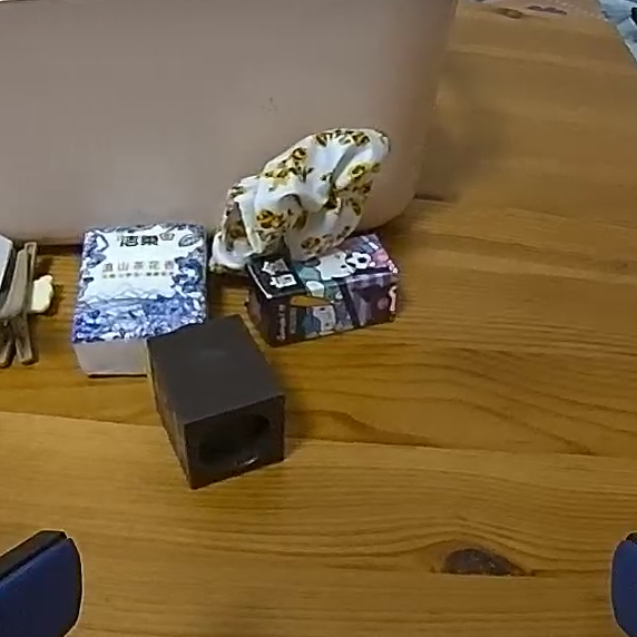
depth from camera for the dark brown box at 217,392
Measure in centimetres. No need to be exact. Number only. 24
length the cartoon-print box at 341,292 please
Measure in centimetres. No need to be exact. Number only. 6
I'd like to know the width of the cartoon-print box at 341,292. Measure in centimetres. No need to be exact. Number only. 3
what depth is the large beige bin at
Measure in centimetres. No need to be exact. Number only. 26
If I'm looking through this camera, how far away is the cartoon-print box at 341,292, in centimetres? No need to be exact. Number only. 30
